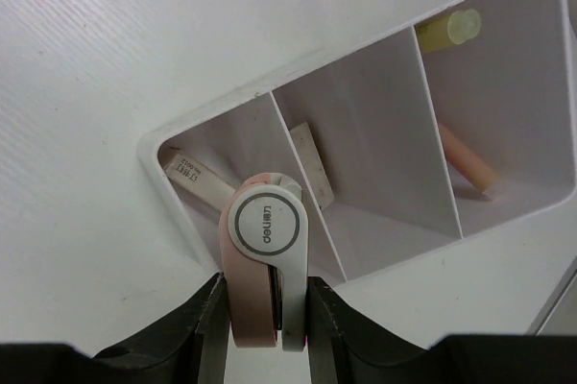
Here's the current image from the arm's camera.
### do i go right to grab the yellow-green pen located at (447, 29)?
yep

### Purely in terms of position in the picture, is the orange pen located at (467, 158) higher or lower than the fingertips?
higher

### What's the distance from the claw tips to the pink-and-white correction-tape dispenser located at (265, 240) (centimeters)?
about 3.5 centimeters

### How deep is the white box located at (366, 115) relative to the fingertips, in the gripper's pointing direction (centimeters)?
about 7.5 centimeters

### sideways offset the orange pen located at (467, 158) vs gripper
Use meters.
right 0.099 meters

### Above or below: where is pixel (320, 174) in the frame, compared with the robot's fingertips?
above

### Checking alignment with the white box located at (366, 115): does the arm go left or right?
right

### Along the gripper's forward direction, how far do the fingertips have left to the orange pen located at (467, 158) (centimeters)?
about 6.7 centimeters

